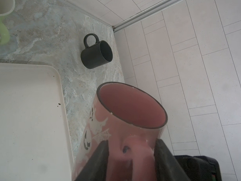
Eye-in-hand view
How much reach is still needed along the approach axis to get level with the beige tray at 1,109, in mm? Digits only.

153

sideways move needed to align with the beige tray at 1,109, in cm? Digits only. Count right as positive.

-26.8

